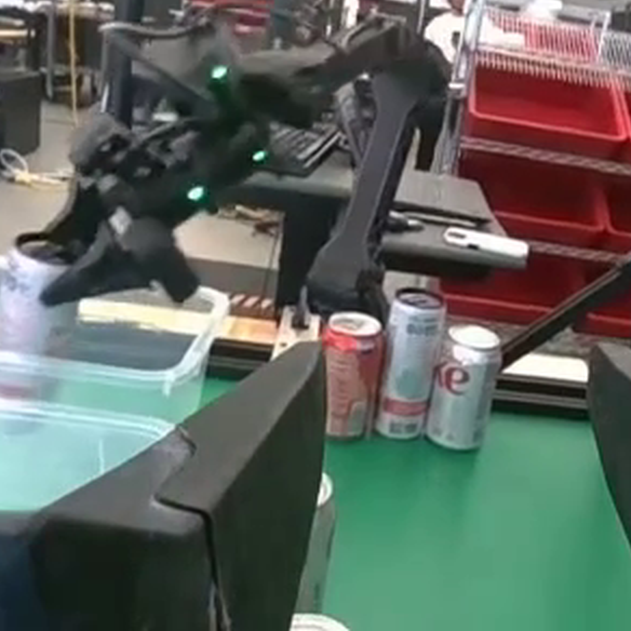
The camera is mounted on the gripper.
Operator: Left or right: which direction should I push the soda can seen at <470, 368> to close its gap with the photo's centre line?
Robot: Left.
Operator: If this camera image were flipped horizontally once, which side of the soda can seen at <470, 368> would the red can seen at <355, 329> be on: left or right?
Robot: Right.
